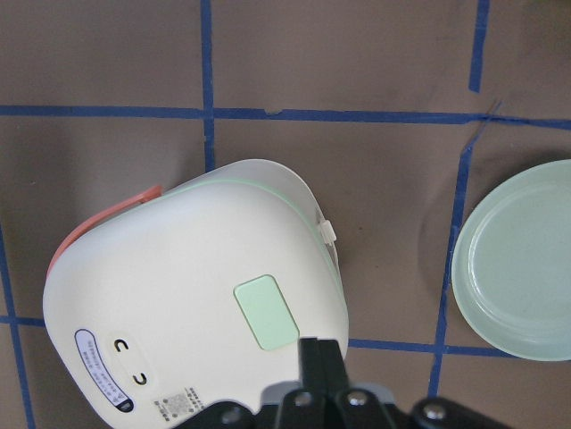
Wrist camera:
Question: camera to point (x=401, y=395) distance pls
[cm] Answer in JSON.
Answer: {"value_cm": 46.7}

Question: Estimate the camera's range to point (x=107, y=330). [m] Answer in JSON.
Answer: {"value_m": 0.255}

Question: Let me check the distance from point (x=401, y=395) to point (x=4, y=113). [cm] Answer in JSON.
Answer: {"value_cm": 51.8}

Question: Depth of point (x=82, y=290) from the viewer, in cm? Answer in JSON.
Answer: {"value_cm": 25.1}

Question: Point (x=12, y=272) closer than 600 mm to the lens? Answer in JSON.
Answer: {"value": true}

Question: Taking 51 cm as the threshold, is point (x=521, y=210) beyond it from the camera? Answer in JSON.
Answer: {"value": false}

